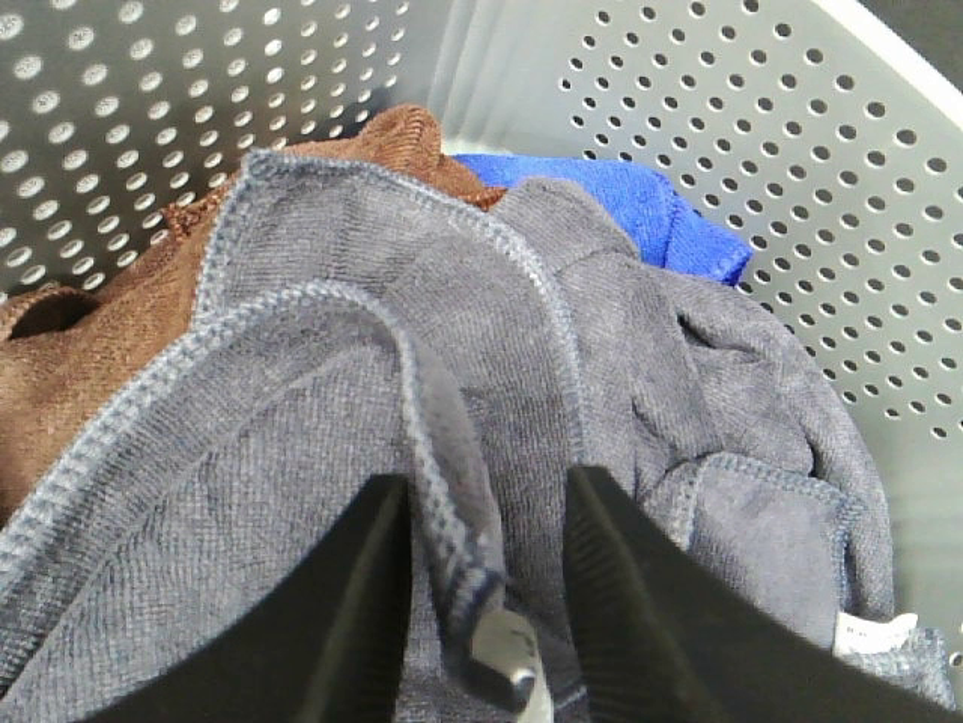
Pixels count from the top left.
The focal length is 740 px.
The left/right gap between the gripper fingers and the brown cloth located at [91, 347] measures 88 mm to the left.
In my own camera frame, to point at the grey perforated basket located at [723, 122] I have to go up.
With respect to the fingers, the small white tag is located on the right.
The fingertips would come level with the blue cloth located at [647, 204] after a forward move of 140 mm.
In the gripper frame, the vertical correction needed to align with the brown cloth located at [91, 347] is 8 mm up.
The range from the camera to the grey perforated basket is 221 mm.
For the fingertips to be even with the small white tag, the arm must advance 61 mm.
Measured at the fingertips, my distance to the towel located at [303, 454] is 45 mm.
